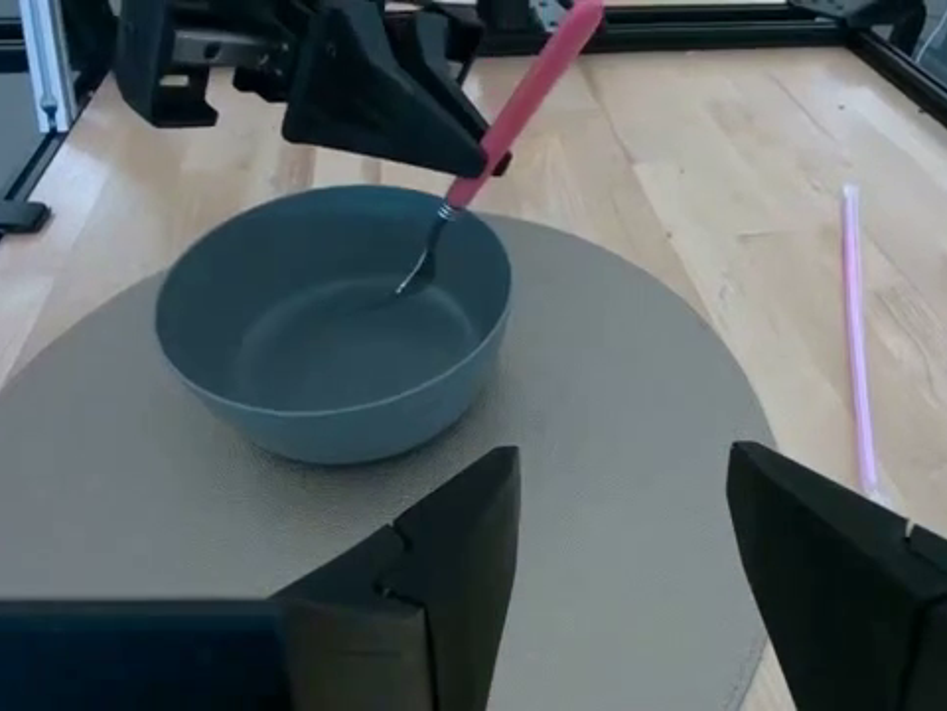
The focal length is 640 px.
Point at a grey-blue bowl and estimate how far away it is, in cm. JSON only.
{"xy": [342, 372], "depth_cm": 33.9}
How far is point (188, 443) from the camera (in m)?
0.31
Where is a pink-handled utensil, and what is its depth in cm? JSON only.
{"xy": [460, 196], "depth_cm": 26.2}
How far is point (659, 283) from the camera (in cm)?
40.7
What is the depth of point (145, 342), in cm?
34.9
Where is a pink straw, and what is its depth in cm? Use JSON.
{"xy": [867, 463], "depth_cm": 31.7}
